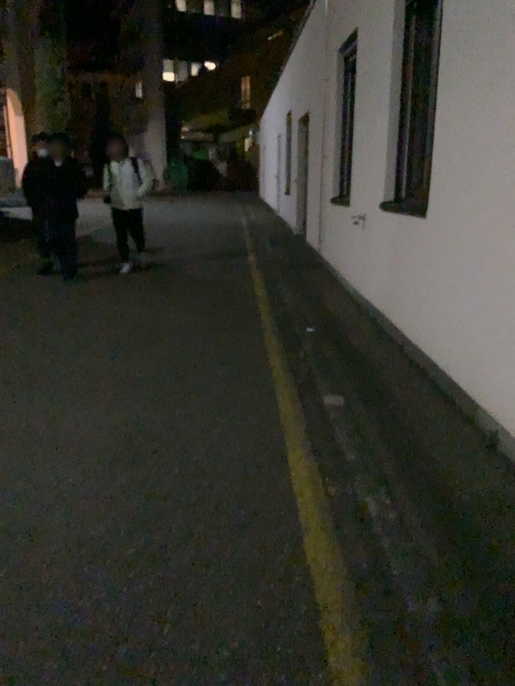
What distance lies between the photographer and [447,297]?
133 inches

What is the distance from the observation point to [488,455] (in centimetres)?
278

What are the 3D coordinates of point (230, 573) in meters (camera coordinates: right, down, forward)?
(-0.09, 0.84, 2.03)

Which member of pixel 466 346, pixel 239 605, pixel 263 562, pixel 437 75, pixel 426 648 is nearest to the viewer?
pixel 426 648

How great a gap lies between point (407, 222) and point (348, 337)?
106cm

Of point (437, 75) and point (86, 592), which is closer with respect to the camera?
point (86, 592)

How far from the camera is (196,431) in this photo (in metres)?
3.12

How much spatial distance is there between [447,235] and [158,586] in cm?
249

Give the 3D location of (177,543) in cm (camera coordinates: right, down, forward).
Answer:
(-30, 79, 217)

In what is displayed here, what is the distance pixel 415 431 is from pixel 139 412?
1543mm

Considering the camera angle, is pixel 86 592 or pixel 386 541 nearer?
pixel 86 592

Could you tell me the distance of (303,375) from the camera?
3.95 meters

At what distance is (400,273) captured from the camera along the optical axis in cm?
433

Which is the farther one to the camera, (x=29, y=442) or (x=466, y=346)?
(x=466, y=346)

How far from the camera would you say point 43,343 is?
14.8 feet

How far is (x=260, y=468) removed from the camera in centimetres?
275

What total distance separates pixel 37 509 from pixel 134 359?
6.25ft

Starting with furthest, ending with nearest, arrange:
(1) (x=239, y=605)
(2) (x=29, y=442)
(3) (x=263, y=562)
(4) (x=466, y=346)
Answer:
(4) (x=466, y=346) → (2) (x=29, y=442) → (3) (x=263, y=562) → (1) (x=239, y=605)

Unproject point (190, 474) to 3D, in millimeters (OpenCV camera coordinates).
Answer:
(-306, 644, 2666)

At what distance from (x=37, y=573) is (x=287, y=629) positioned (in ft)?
2.89

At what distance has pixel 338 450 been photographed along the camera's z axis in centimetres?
293

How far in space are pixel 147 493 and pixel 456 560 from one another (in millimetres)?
1270

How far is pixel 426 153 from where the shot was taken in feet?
12.3
